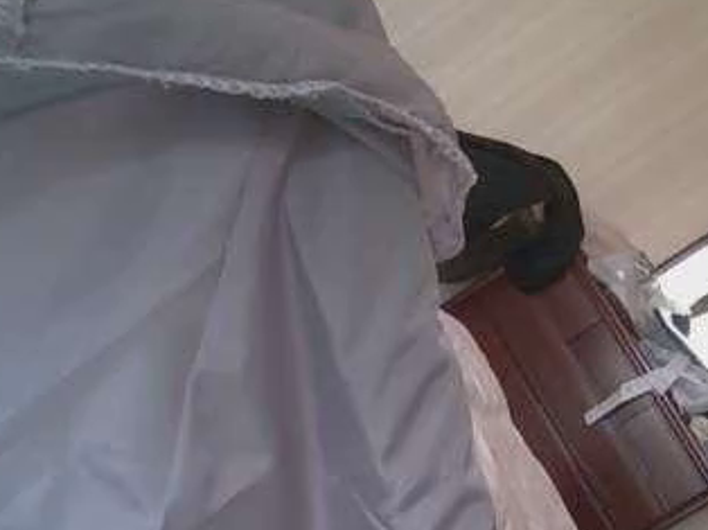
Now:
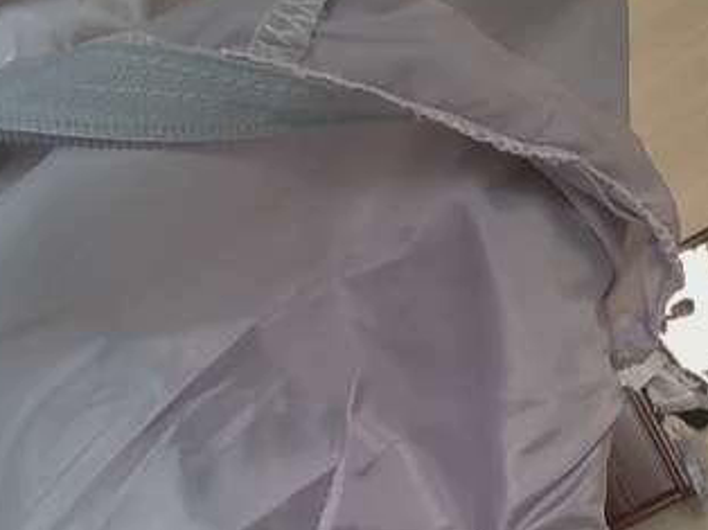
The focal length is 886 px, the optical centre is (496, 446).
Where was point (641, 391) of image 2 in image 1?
[666, 395]
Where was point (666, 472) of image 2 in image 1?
[697, 474]
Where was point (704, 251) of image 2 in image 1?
out of view
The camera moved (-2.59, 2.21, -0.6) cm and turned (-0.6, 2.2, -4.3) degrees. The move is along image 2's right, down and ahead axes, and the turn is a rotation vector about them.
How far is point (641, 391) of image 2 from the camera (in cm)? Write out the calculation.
In image 1: (666, 395)
Lens distortion: small
Without the rotation = (666, 395) rotated by (0.6, -2.2, 4.3) degrees = (635, 398)
Disparity in y = 398 − 391 = 7 px, too small to triangulate
Depth ≈ 308.0 cm
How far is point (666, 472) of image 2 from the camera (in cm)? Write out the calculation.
In image 1: (697, 474)
Lens distortion: small
Without the rotation = (697, 474) rotated by (0.6, -2.2, 4.3) degrees = (659, 478)
Disparity in x = 659 − 666 = -7 px, too small to triangulate
Depth ≈ 313.2 cm
